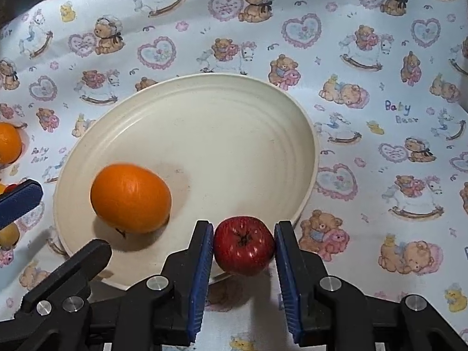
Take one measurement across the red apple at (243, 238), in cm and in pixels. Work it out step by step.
True size ≈ 2.5 cm
Edge pixels: (243, 215), (243, 276)
Apparent size = 276 − 215 = 61 px
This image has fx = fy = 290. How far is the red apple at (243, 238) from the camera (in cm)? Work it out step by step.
Distance from the camera = focal length × true size ÷ apparent size = 290 × 2.5 ÷ 61 = 11.9 cm
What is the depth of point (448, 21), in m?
0.209
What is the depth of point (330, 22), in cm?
22.8
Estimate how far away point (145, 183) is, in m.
0.155
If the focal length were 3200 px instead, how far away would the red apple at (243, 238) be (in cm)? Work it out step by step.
Distance from the camera = focal length × true size ÷ apparent size = 3200 × 2.5 ÷ 61 = 131.1 cm
